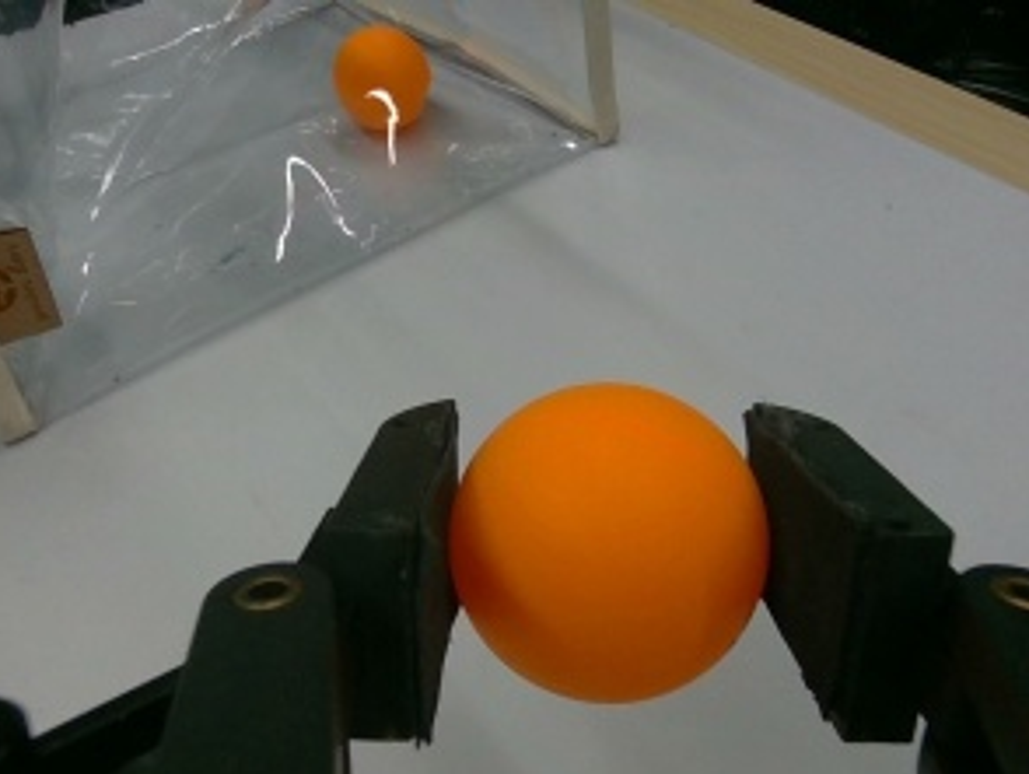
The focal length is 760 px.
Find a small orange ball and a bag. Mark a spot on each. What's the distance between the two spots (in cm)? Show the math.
Small orange ball: pixel (379, 68), depth: about 30.3 cm
Bag: pixel (138, 176), depth: about 30.9 cm
Gap across the image: about 10.8 cm
Depth gap = 30.9 - 30.3 = 0.6 cm
Straight-line distance = sqrt(gap across the image^2 + depth gap^2) = sqrt(10.8^2 + 0.6^2) = 10.8 cm
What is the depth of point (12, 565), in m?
0.196
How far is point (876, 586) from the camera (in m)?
0.071
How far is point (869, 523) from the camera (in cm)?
7.1
